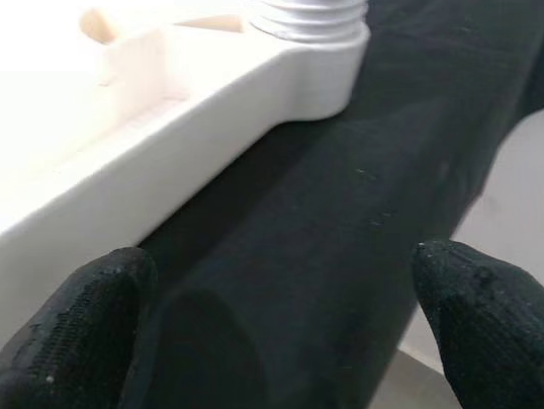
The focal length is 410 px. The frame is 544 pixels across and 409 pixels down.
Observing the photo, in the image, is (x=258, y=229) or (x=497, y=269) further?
(x=258, y=229)

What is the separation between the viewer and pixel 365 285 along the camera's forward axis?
0.492 feet

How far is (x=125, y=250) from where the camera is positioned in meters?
0.093

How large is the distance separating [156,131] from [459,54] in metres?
0.251

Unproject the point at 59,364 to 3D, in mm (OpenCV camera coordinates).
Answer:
(-32, 24, 60)

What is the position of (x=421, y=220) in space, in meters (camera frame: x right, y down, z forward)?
(0.064, 0.007, 0.179)

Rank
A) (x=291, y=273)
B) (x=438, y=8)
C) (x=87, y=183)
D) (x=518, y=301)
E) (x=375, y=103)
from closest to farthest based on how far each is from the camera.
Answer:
(x=518, y=301)
(x=87, y=183)
(x=291, y=273)
(x=375, y=103)
(x=438, y=8)

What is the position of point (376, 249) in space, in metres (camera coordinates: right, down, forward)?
(0.041, 0.018, 0.163)

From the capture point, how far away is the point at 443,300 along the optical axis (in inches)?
3.33

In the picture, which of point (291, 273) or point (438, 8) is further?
point (438, 8)

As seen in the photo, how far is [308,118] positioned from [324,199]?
0.181 ft

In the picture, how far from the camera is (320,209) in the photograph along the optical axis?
174mm

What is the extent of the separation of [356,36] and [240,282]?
0.403 feet

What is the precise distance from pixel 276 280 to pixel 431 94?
0.168 meters

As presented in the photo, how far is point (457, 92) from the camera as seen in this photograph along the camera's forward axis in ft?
0.837

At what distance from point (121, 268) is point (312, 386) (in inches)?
2.84

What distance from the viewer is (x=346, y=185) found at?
0.612ft

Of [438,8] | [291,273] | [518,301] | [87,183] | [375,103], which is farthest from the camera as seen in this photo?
[438,8]

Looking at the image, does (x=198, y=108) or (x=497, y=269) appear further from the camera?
(x=198, y=108)

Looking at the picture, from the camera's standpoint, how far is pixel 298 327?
0.441 feet

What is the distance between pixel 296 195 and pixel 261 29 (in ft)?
0.244

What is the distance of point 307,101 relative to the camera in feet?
0.677

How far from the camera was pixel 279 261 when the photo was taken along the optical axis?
0.499 feet
